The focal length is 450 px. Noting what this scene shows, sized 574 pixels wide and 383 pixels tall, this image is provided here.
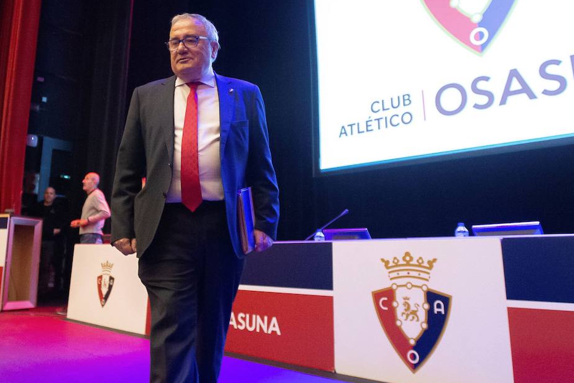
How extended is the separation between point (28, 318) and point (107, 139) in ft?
7.48

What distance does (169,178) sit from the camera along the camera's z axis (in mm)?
1310

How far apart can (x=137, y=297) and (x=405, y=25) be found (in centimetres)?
270

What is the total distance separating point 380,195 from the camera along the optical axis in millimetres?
3385

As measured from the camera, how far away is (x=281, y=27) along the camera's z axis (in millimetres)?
4338

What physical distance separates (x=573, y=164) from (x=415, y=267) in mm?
1283

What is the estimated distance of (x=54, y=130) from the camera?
20.1 feet

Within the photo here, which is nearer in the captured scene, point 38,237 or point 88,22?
point 38,237

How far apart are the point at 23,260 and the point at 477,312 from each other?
4962 mm

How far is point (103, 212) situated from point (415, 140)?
9.74 ft

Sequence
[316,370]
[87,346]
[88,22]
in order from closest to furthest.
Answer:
[316,370] → [87,346] → [88,22]

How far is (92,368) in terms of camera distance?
235cm

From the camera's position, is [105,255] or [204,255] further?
[105,255]

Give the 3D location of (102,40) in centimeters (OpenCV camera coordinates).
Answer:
(-254, -209, 632)

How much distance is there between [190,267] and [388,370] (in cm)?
121

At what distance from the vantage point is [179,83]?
1.46 m

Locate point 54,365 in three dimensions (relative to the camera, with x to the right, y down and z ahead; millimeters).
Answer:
(-1215, 914, 2401)

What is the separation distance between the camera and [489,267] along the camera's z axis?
5.88ft

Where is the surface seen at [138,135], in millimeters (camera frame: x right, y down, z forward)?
(-467, -178, 1443)

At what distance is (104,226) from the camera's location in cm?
565

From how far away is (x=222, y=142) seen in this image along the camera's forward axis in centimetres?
135

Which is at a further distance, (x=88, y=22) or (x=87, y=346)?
(x=88, y=22)

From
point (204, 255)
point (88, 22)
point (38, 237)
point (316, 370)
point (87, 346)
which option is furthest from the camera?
point (88, 22)
